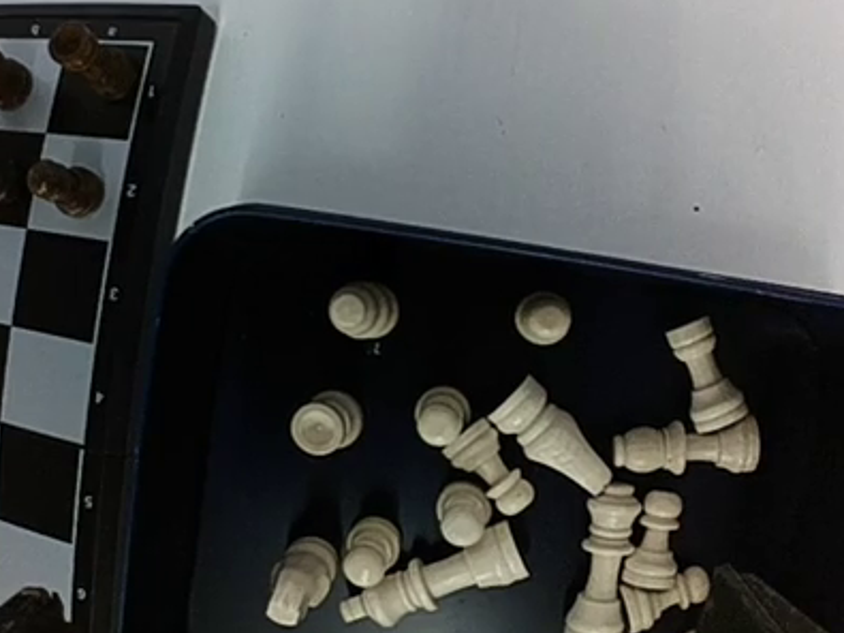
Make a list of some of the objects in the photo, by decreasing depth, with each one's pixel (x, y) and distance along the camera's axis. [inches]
brown chess piece: [75, 191]; 8.0 in
white chess piece: [330, 422]; 7.9 in
white chess piece: [372, 546]; 7.7 in
white chess piece: [464, 512]; 7.6 in
white chess piece: [475, 450]; 7.6 in
white chess piece: [360, 311]; 7.6 in
white chess piece: [543, 430]; 7.5 in
white chess piece: [306, 572]; 7.5 in
white chess piece: [494, 561]; 7.4 in
brown chess piece: [75, 48]; 7.4 in
white chess piece: [716, 403]; 7.4 in
white chess piece: [652, 565]; 7.3 in
white chess piece: [736, 448]; 7.3 in
white chess piece: [543, 319]; 7.2 in

